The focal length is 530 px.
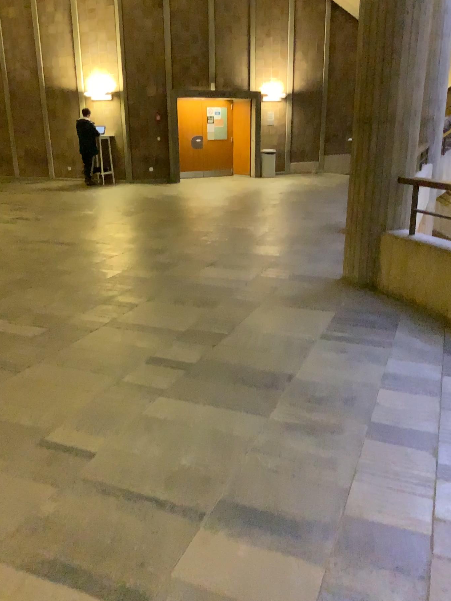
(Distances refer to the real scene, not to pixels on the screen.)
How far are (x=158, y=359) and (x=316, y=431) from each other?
1.15 meters

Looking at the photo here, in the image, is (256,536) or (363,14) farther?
(363,14)

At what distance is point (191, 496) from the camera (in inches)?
79.9

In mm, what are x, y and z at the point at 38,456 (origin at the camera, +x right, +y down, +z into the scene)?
(-802, 672, 2282)

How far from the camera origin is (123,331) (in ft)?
12.0

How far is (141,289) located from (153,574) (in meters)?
3.07

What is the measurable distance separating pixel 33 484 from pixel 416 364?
7.16 feet

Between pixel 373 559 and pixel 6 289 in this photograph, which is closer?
pixel 373 559

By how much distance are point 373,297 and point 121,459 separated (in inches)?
111

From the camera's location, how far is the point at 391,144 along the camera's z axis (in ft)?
13.8

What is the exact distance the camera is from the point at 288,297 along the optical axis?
4.37 metres

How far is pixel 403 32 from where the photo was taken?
398cm

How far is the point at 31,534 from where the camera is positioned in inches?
72.7

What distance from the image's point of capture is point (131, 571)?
1.69 m

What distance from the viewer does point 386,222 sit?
439 centimetres

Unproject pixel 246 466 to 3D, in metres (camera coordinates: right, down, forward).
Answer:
(0.09, 0.69, 2.21)

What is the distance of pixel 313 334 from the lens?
3605 millimetres

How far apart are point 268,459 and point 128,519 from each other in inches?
25.4

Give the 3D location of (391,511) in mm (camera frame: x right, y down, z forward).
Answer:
(601, 767, 1943)

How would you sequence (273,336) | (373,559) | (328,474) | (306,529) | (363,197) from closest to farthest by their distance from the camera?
(373,559), (306,529), (328,474), (273,336), (363,197)

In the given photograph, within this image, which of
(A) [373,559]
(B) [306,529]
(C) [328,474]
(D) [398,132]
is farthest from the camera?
(D) [398,132]

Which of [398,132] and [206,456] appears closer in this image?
[206,456]

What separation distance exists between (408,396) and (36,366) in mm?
2104
